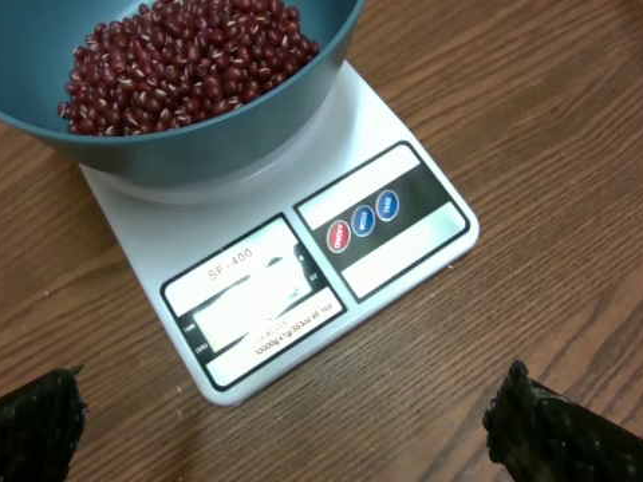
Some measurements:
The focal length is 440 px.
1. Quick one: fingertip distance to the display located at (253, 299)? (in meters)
Approximately 0.105 m.
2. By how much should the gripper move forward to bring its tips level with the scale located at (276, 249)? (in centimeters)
11.2 cm or so.
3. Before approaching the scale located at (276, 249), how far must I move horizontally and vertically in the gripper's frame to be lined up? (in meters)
Aligning the claw with the scale located at (276, 249) in the end effector's frame takes 0.008 m to the left and 0.021 m down.
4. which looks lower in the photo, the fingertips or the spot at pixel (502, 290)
In the photo, the fingertips appear lower than the spot at pixel (502, 290).
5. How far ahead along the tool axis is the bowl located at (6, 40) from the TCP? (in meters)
Still 0.136 m.
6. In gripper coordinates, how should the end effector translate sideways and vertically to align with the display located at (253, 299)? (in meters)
The gripper should go 0.018 m to the left and 0.038 m down.
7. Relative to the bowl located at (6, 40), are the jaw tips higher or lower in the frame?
The jaw tips are lower in the frame.
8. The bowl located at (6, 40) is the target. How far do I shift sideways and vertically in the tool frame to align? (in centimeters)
Aligning the claw with the bowl located at (6, 40) in the end effector's frame takes 12.5 cm to the left and 6.9 cm up.
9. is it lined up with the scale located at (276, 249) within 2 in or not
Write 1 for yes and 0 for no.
1
